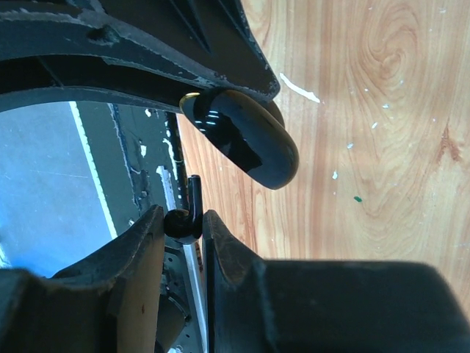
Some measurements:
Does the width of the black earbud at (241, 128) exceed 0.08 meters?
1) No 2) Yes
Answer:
1)
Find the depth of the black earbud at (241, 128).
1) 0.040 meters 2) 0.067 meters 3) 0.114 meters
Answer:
3)
